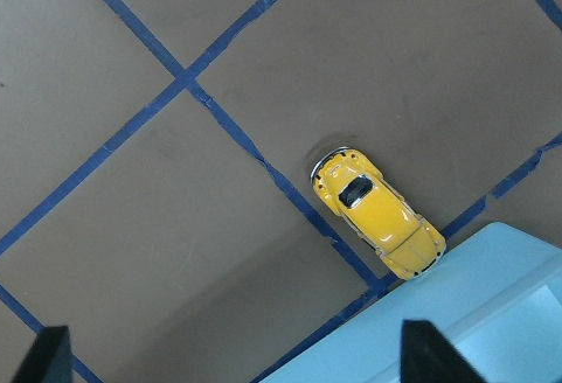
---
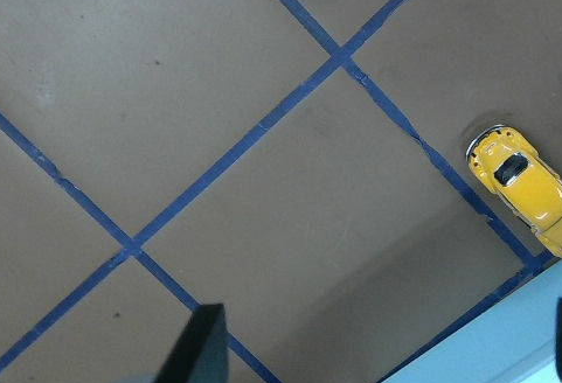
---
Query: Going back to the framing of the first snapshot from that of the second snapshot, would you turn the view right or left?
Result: right
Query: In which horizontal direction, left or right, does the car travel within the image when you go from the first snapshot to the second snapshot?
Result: right
